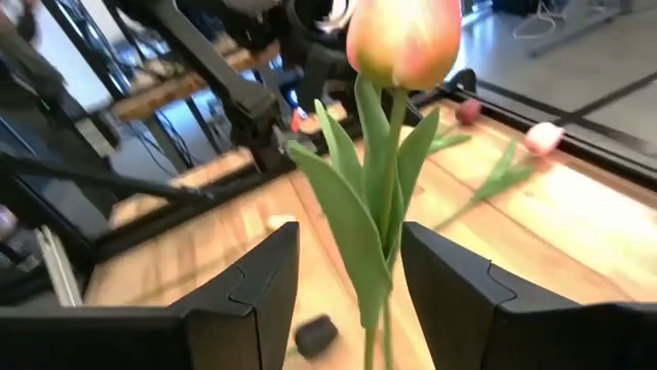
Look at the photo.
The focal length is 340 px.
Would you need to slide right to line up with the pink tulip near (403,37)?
Yep

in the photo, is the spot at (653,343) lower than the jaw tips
Yep

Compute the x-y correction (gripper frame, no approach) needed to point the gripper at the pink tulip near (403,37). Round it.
Right: 0.02 metres; up: 0.06 metres

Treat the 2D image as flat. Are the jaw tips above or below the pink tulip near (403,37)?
Below

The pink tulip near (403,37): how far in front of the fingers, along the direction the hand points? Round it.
0.04 metres

